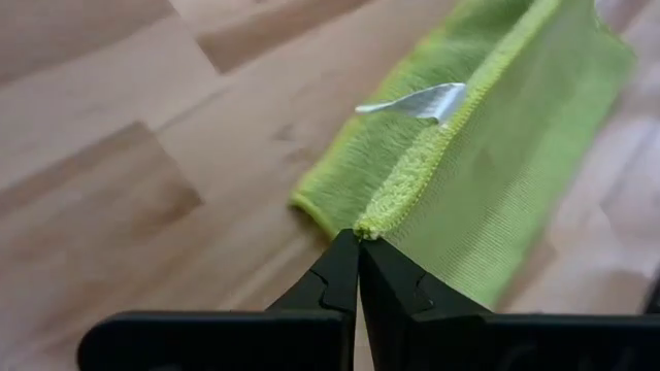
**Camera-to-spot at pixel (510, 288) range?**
approx. 21.6cm

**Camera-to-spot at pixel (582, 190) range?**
approx. 26.2cm

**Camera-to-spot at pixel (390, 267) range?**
approx. 7.6cm

